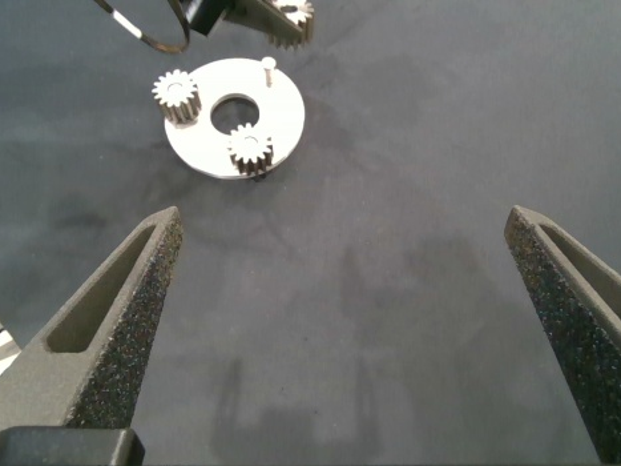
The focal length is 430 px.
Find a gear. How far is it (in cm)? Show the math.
Location: (174, 88)
Opposite edges: (166, 73), (190, 120)
Size in pixels = sqrt((190 - 166)^2 + (120 - 73)^2) = 53 px
True size: about 4.9 cm
Depth = focal length * true size / size in pixels = 430 * 4.9 / 53 = 39.8 cm
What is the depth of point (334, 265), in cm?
38.6
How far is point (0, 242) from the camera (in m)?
0.392
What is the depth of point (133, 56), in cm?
46.3
